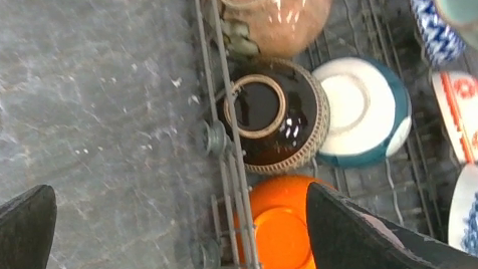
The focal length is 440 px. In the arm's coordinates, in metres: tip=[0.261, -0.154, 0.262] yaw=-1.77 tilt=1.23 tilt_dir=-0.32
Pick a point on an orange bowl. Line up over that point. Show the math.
Orange bowl: at (279, 195)
Spot straight below the gripper: (90, 252)
Gap right in the picture: about 0.144 m
Gap up in the picture: about 0.042 m
Picture right, in the arm's axes = (cos(yaw), sin(yaw)) = (cos(-1.77), sin(-1.77)) = (-0.198, -0.980)
Picture up, in the arm's axes = (-sin(yaw), cos(yaw)) = (0.980, -0.198)
Move = gap right * picture right + gap up * picture up = 0.144 * (-0.198, -0.980) + 0.042 * (0.980, -0.198) = (0.013, -0.149) m
Goal = tip + move = (0.261, -0.154) + (0.013, -0.149) = (0.274, -0.303) m
Length of the move = sqrt(0.013^2 + (-0.149)^2) = 0.150 m
Lined up to begin with (within 0.02 m)? 0.150 >= 0.02, so no
